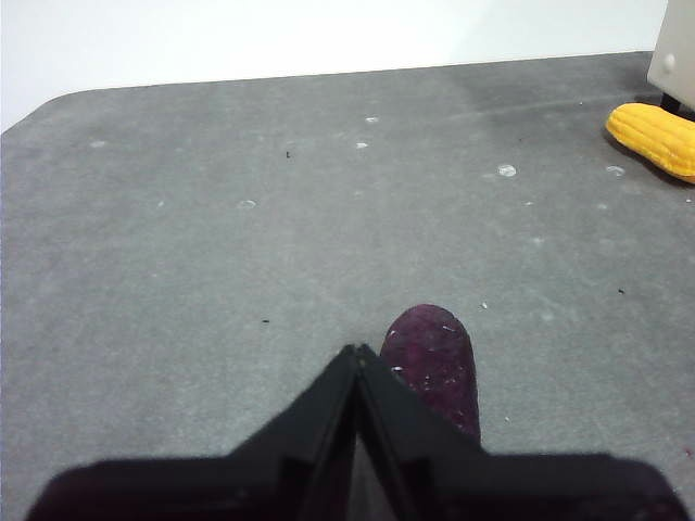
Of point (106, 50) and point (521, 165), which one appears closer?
point (521, 165)

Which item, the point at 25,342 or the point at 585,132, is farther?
the point at 585,132

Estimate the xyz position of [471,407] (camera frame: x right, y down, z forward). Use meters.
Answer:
(0.046, 0.058, 0.196)

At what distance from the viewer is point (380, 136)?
51.2 centimetres

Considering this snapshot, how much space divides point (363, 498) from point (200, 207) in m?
0.29

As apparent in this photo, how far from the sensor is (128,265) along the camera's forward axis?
1.146ft

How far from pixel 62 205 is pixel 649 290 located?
0.45 metres

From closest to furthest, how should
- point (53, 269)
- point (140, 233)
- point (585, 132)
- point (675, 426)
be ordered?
point (675, 426) < point (53, 269) < point (140, 233) < point (585, 132)

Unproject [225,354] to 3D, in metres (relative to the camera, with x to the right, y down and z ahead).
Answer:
(-0.073, 0.052, 0.275)

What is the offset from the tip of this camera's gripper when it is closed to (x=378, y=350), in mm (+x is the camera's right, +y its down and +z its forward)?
(12, 19, 148)

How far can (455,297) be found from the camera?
0.30 m

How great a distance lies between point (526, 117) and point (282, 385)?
41.4 centimetres

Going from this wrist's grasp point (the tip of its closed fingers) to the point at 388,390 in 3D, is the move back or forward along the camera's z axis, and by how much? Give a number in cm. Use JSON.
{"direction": "back", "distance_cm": 2.2}

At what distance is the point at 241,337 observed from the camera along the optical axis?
285mm

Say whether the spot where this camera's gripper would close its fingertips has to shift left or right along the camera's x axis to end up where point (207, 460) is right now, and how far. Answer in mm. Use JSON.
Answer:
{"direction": "left", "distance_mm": 18}

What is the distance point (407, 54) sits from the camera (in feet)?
2.30

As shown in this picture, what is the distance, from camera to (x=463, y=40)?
0.69m

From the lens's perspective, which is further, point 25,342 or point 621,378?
point 25,342

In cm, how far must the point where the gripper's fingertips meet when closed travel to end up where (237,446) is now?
13.0

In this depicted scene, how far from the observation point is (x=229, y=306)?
0.31m

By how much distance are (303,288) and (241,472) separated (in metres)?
0.26

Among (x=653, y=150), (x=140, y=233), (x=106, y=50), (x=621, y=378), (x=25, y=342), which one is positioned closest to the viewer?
(x=621, y=378)

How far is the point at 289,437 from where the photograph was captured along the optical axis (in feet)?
0.28

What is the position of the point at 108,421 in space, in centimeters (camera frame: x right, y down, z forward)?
(-12.1, 7.9, 24.3)

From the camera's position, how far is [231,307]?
12.10 inches

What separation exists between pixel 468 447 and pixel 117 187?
1.477 feet

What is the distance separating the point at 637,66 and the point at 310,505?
743mm
